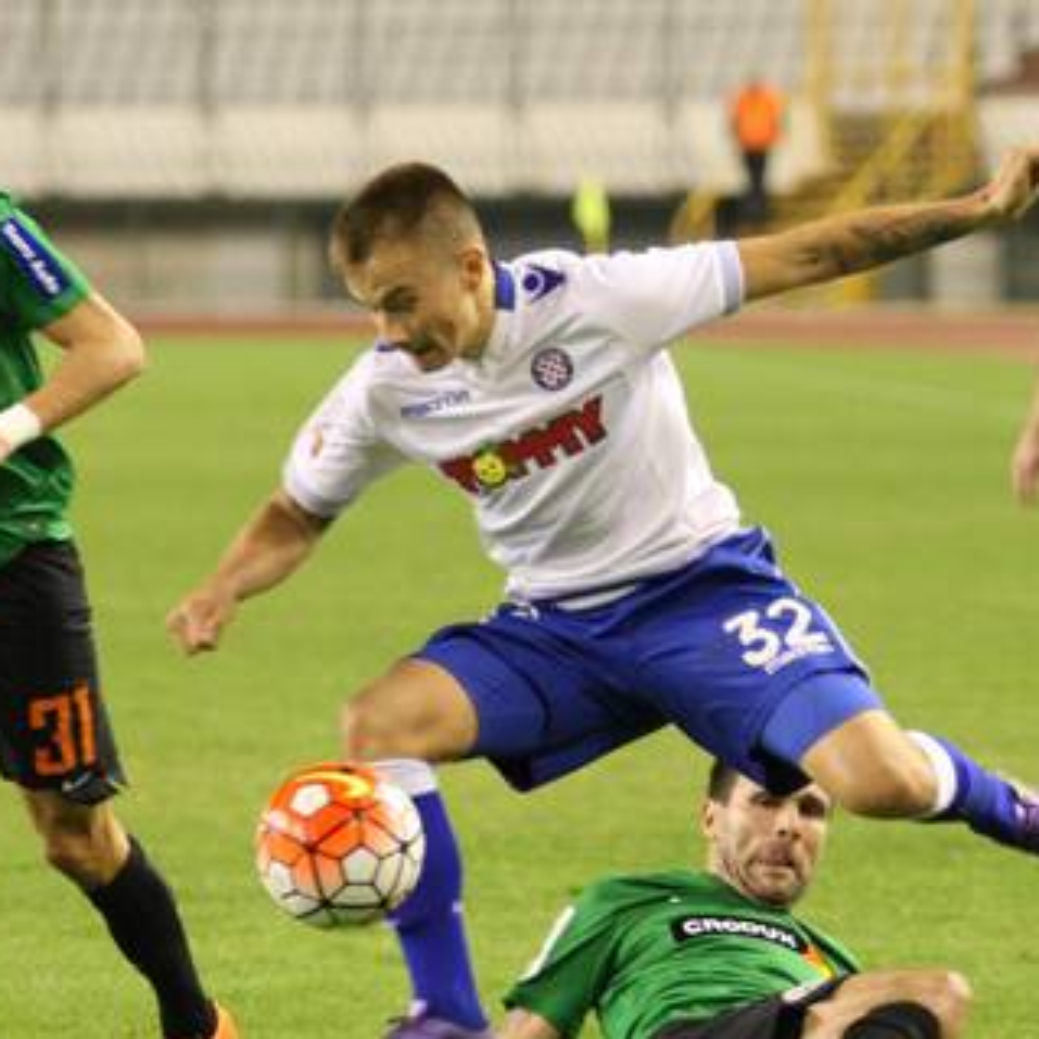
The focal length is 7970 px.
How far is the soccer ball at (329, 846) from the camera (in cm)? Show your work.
Opposite edges: (253, 846), (425, 846)
Real span ≈ 29.9 cm
Span in the image = 425 − 253 = 172 px
Depth = focal length × real span / span in the image = 7970 × 29.9 / 172 = 1385.5 cm
